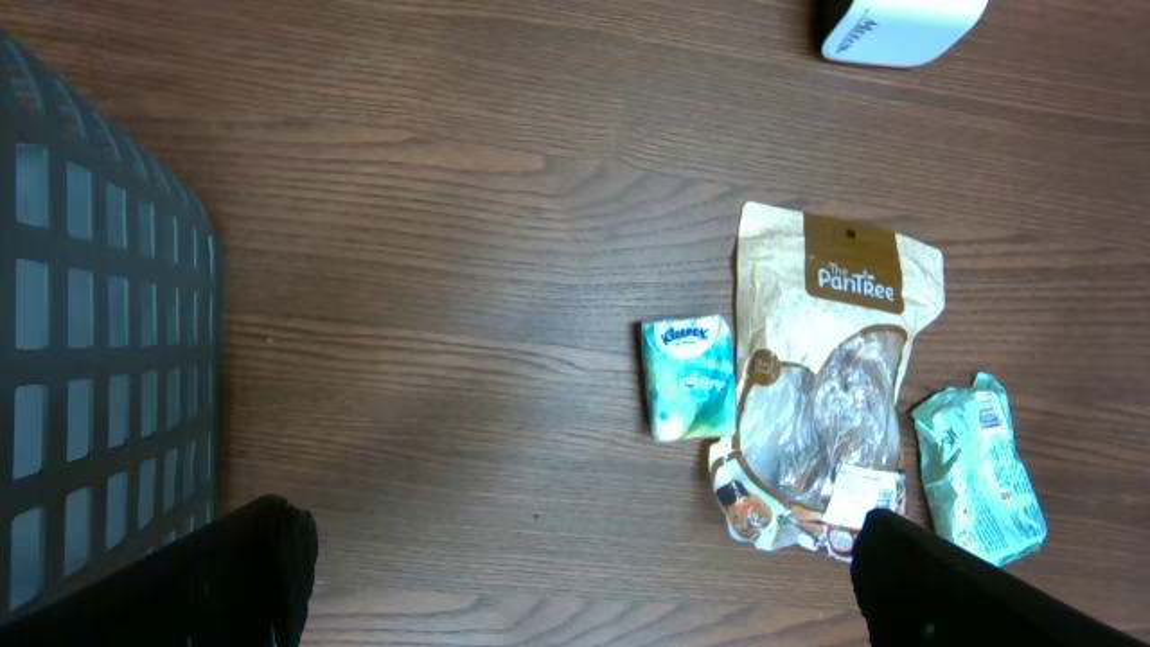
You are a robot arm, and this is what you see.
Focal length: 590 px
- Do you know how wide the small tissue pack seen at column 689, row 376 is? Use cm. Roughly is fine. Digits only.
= 6
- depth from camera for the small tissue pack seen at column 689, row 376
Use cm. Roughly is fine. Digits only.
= 36
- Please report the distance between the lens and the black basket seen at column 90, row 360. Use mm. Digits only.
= 201
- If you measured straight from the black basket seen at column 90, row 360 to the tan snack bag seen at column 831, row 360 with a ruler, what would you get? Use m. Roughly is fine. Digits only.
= 0.38
